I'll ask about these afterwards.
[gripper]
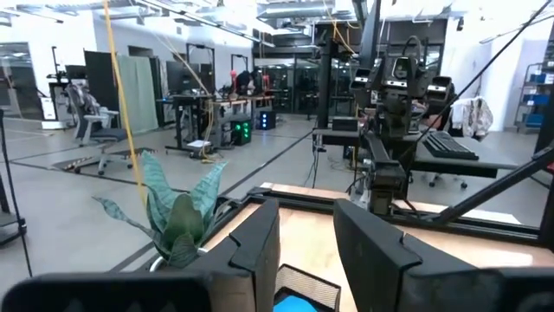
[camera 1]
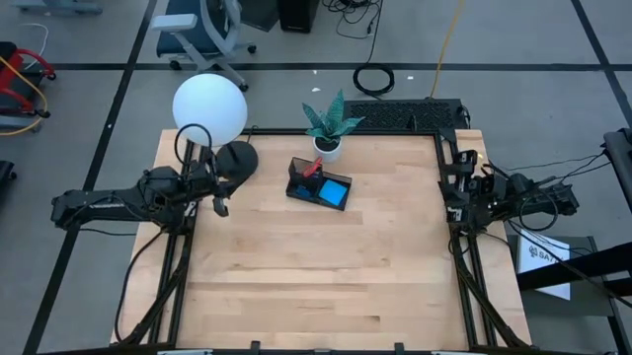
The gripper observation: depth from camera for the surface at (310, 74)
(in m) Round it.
The surface at (310, 74) sits about 5.5 metres away.

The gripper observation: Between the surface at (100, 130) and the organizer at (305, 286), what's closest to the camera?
The organizer at (305, 286), by the look of it.

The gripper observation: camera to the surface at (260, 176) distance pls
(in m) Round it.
Somewhere near 3.6 metres.

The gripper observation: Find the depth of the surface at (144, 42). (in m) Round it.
I'd estimate 5.6 metres.

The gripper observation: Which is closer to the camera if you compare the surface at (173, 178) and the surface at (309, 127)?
That would be the surface at (173, 178).

